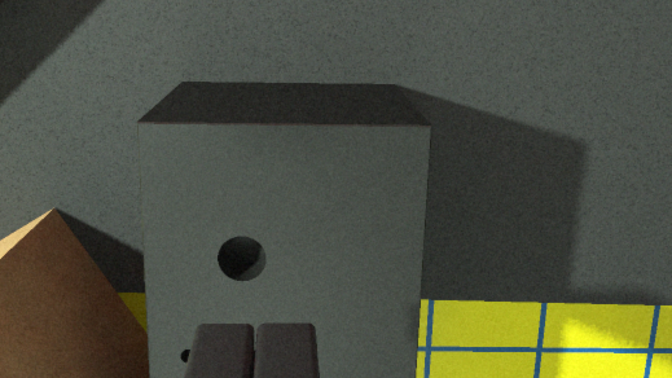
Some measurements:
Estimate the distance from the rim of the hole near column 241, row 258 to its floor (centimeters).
About 1.4 cm.

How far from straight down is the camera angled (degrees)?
About 19 deg.

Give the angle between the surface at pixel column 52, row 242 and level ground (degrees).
About 90 deg.

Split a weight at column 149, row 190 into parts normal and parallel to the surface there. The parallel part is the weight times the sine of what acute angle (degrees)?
About 0 deg.

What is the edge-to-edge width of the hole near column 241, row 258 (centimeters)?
About 1.6 cm.

